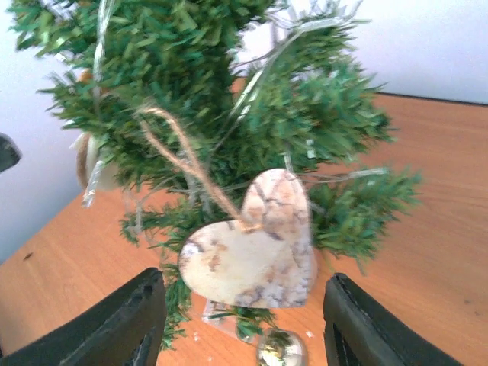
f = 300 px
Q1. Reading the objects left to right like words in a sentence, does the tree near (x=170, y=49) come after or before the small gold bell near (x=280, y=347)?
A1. Before

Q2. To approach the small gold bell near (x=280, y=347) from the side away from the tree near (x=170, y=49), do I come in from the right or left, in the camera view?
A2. Right

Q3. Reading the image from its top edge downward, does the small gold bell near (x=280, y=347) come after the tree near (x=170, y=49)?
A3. Yes

